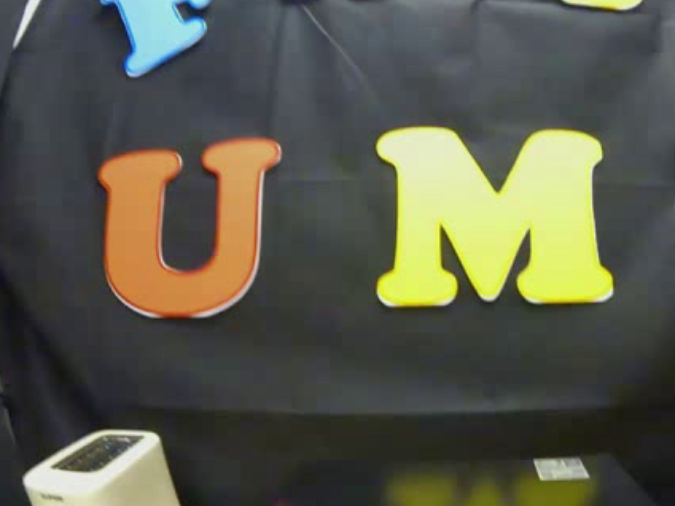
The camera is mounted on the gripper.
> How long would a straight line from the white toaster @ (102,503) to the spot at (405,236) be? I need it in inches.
21.3 in.
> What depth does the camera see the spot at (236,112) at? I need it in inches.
30.0 in.
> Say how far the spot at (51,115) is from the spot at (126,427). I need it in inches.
25.1 in.
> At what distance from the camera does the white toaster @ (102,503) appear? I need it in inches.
17.8 in.
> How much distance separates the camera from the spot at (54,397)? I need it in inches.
29.9 in.
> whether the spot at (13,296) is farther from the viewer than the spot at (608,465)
Yes.
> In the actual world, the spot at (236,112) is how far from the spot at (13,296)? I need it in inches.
20.7 in.
